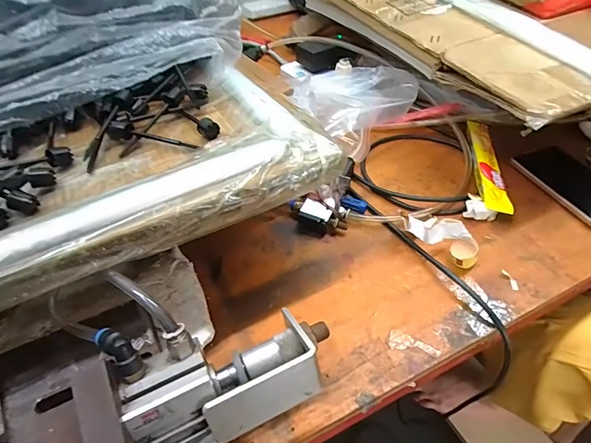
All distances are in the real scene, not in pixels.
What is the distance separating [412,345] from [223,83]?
0.31 m

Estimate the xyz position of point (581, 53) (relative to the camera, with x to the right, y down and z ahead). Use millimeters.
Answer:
(319, -187, 420)

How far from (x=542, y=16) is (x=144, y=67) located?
0.51 m

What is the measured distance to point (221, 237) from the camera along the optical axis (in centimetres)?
42.1

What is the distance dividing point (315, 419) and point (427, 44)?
0.44 metres

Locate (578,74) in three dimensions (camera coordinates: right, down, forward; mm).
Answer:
(298, -155, 396)

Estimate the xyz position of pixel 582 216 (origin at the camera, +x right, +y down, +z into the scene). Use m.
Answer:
(0.325, -0.006, 0.427)

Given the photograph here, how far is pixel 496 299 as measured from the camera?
360mm

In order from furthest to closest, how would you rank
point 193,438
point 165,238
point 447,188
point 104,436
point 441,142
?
point 441,142, point 447,188, point 165,238, point 193,438, point 104,436

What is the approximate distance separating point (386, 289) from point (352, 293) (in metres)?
0.03

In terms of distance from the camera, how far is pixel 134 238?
0.26 m

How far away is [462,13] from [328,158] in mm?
363

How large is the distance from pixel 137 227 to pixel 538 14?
564mm

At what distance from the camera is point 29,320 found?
0.31 m

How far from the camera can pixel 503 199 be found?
0.42m

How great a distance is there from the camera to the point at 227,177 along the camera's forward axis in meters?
0.28

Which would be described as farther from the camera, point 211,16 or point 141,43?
point 211,16

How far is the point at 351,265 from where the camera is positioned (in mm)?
398

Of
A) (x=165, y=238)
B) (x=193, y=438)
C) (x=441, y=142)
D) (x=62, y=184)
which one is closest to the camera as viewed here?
(x=193, y=438)

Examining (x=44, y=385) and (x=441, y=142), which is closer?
(x=44, y=385)

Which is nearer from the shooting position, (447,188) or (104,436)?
(104,436)

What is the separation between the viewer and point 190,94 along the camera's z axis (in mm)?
360

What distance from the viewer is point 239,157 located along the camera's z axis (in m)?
0.29
